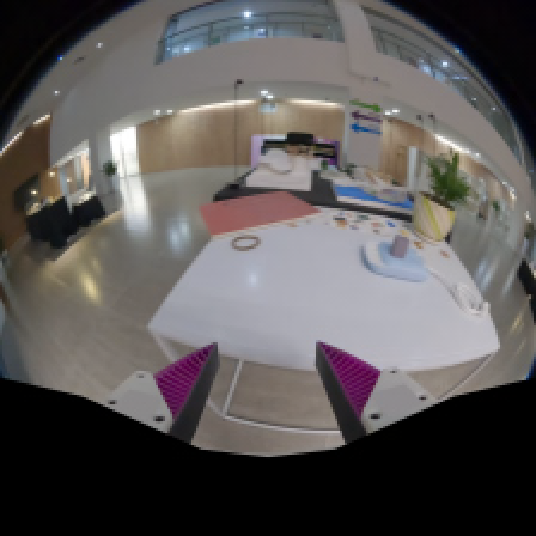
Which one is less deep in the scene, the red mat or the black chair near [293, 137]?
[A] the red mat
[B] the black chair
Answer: [A] the red mat
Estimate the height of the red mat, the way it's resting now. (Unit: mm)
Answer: 20 millimeters
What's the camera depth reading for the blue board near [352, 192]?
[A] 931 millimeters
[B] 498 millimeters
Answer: [A] 931 millimeters
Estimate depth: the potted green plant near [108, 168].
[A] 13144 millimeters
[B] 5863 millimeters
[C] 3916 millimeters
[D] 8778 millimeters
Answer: [C] 3916 millimeters
